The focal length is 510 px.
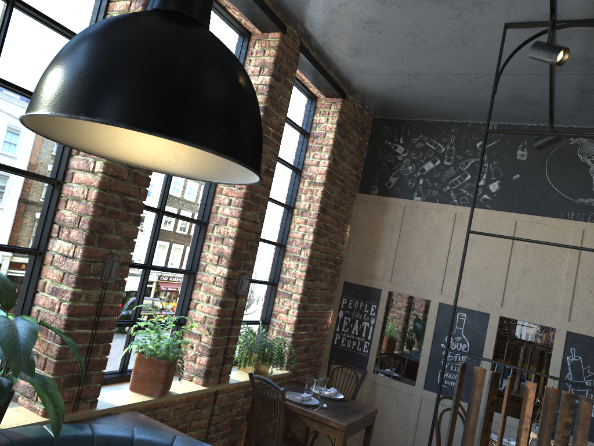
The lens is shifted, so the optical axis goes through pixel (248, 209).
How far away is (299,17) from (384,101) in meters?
1.55

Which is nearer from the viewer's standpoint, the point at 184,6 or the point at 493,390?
the point at 184,6

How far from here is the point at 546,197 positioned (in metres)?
4.28

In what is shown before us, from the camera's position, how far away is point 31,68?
226 cm

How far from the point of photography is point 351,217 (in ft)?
16.6

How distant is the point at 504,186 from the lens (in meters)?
4.46

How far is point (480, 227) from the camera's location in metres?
4.48

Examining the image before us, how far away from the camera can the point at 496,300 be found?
430cm

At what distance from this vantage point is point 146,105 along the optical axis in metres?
0.89

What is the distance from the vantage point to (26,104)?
2.27 metres

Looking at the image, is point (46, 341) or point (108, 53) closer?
point (108, 53)

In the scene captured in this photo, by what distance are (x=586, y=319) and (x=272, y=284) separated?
2.47 meters

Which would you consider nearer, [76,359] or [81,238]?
[76,359]

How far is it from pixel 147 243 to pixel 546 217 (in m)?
3.29

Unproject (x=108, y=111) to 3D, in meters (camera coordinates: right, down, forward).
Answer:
(-0.24, -0.17, 0.88)

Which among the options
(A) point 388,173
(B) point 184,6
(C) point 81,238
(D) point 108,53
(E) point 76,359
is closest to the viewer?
(D) point 108,53

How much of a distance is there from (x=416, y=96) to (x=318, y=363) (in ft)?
8.51

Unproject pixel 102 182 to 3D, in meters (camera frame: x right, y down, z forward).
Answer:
(-0.66, -0.13, 2.32)

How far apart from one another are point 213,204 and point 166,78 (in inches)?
102

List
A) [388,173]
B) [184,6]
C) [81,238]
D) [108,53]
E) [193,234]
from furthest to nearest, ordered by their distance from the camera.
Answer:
[388,173] > [193,234] > [81,238] > [184,6] > [108,53]

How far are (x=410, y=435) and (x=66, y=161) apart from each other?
3.74 meters

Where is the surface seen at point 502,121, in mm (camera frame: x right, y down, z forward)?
(2252, -781, 4533)

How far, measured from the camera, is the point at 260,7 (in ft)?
10.5
